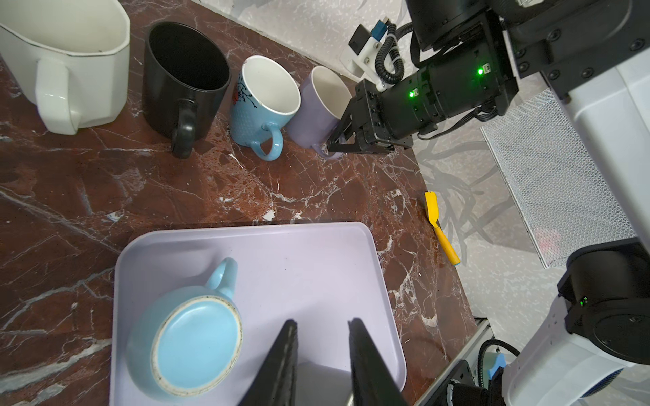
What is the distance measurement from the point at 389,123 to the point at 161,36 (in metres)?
0.258

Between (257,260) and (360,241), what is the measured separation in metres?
0.211

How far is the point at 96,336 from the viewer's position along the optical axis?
0.655 feet

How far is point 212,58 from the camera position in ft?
0.900

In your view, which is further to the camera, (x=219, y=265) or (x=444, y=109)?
(x=219, y=265)

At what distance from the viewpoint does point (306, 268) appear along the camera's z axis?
35.1 centimetres

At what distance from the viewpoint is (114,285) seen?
217 mm

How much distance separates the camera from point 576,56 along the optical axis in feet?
0.526

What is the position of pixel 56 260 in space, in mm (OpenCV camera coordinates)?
(-235, 47, 200)

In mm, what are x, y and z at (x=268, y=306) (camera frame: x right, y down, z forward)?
(-72, 127, 296)

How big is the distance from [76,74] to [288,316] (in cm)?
30.7

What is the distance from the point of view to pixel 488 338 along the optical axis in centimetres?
62.7

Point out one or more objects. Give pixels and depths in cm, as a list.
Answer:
- purple mug (317, 115): 31.8 cm
- tray (298, 252): 35.2 cm

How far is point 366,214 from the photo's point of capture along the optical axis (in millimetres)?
492

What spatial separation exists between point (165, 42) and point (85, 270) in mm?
229

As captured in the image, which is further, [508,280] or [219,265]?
[508,280]

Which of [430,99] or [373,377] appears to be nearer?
[373,377]

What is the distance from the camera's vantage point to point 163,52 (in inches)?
10.06
